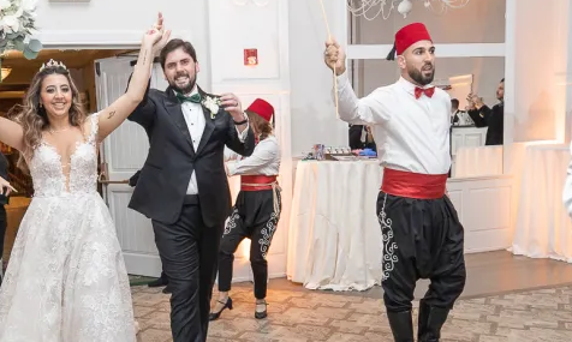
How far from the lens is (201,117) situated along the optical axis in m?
3.10

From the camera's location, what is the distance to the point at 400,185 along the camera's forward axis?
3.42 m

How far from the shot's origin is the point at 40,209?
2.71m

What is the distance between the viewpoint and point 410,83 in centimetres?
353

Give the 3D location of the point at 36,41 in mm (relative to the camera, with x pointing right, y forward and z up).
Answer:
(-1085, 2636, 569)

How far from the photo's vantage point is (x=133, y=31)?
209 inches

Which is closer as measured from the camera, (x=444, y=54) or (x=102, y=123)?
(x=102, y=123)

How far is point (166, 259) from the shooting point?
289 cm

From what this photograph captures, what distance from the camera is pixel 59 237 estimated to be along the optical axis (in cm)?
267

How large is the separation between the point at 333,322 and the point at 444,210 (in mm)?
1434

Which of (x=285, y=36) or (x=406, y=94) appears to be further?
(x=285, y=36)

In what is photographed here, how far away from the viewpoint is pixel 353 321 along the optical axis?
4504 mm

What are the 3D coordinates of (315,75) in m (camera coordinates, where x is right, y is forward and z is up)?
(0.25, 6.20, 0.90)

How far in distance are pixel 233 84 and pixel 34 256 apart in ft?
10.5

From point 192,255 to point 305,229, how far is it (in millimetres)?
2699

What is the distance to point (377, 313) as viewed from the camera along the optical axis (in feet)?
15.4

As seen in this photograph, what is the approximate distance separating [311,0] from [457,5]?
6.04ft

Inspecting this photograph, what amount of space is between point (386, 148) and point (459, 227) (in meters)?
0.56

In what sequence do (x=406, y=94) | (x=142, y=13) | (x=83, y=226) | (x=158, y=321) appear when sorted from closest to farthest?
(x=83, y=226), (x=406, y=94), (x=158, y=321), (x=142, y=13)

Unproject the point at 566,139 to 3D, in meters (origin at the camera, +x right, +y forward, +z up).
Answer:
(2.75, 6.98, 0.29)

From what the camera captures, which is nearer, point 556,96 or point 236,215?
point 236,215

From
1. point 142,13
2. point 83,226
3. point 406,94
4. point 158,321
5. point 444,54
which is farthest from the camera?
point 444,54

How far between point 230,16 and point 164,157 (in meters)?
2.89
